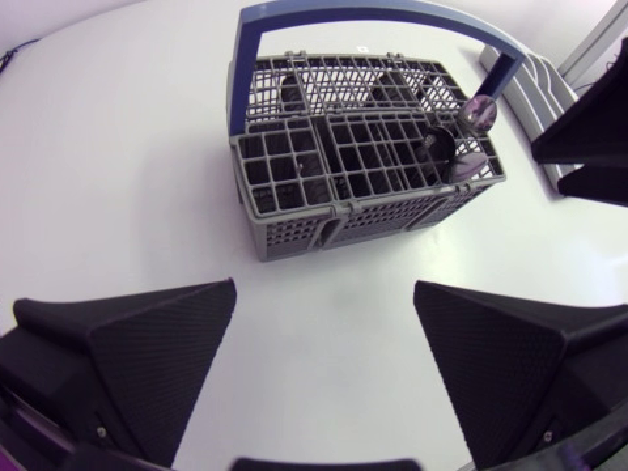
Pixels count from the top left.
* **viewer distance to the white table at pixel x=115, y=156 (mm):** 290
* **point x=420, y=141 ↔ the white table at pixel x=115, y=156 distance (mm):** 332
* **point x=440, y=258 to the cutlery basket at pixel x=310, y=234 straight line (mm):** 170
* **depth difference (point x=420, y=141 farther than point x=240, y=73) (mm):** 71
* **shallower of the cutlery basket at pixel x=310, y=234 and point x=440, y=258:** cutlery basket at pixel x=310, y=234
